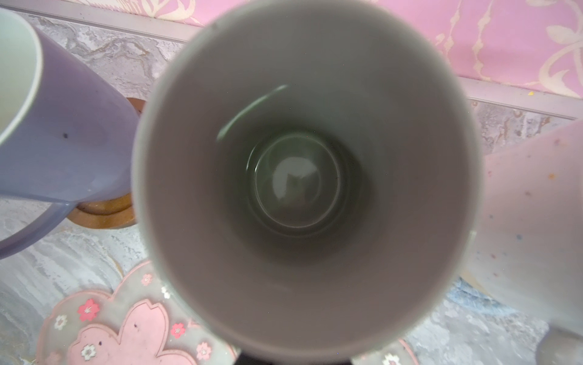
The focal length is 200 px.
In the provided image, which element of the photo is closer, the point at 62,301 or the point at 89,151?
the point at 89,151

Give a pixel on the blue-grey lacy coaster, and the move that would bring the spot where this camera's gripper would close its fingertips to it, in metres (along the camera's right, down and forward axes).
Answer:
[472,300], offset (0.129, 0.032, 0.052)

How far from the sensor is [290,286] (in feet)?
0.226

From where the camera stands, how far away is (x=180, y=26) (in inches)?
9.10

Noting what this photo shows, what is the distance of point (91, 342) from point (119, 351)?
0.078 ft

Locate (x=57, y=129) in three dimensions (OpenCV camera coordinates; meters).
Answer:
(-0.117, -0.022, 0.102)

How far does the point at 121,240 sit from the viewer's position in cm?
17.2

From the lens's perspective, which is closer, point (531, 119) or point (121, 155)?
point (121, 155)

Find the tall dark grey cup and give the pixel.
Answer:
[299,176]

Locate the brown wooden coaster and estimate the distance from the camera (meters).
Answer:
(104, 211), 0.168 meters

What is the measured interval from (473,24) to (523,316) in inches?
8.24

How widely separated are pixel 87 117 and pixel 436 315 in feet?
0.837

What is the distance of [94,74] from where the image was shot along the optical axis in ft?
0.427

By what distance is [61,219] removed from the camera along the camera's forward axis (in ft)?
0.477

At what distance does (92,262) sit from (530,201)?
279mm

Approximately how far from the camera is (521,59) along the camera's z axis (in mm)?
178

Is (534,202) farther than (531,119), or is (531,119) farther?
(531,119)

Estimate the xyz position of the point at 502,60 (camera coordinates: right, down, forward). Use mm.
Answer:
(187, -98, 183)

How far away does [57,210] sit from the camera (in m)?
0.144

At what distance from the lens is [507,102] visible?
186 millimetres
